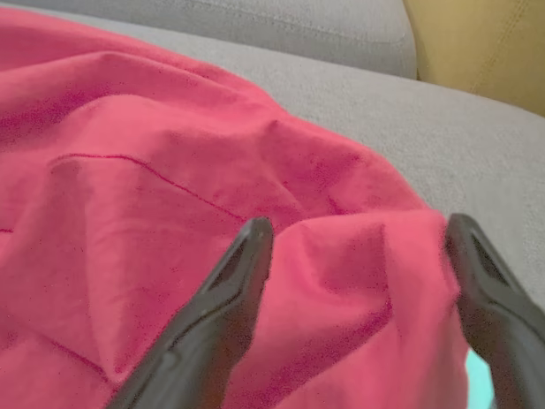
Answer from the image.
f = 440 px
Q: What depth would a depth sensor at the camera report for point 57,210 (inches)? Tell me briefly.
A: 5.7 inches, roughly.
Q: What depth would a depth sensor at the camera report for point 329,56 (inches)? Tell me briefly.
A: 18.6 inches, roughly.
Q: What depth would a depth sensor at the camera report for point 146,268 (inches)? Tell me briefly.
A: 5.5 inches, roughly.
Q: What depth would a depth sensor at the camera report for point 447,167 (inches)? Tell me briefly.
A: 10.6 inches, roughly.
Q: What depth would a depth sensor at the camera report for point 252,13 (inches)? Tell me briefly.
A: 18.0 inches, roughly.
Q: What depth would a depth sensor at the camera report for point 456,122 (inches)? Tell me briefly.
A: 12.7 inches, roughly.
